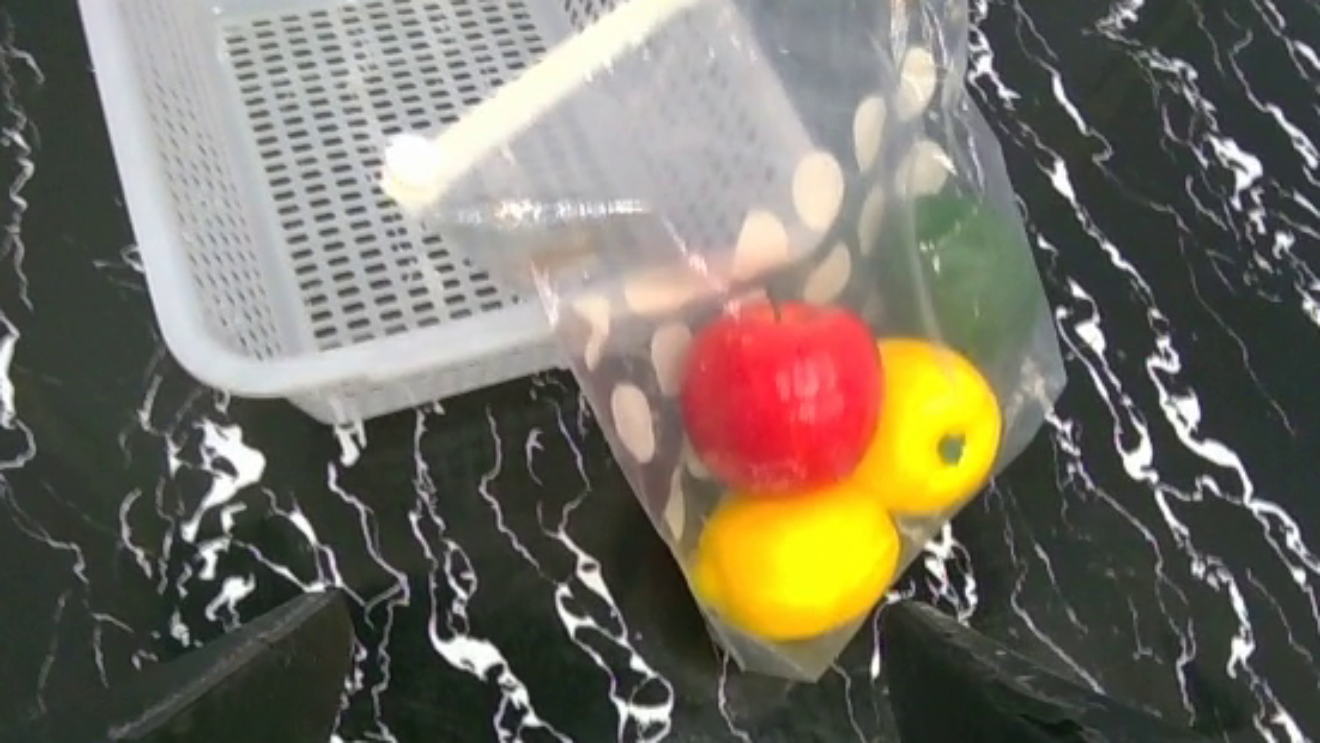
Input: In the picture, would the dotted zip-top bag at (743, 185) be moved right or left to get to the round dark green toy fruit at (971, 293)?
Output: right
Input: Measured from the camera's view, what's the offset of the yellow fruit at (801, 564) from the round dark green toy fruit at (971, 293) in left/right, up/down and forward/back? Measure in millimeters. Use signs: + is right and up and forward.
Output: (-80, -111, -44)
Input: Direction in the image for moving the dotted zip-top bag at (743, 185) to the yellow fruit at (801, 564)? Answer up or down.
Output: down
